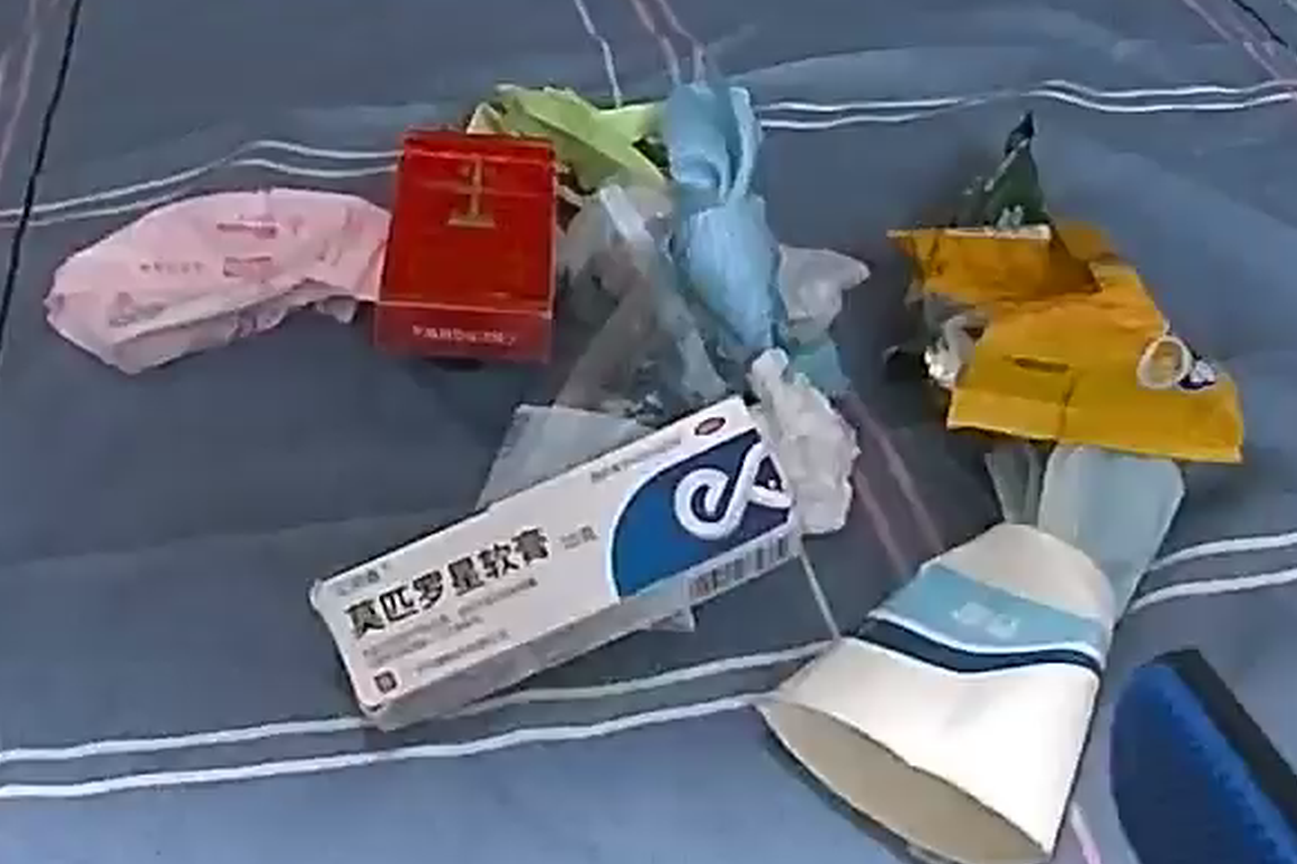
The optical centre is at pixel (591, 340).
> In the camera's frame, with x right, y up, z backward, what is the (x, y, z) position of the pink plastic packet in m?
(-0.123, -0.002, -0.495)
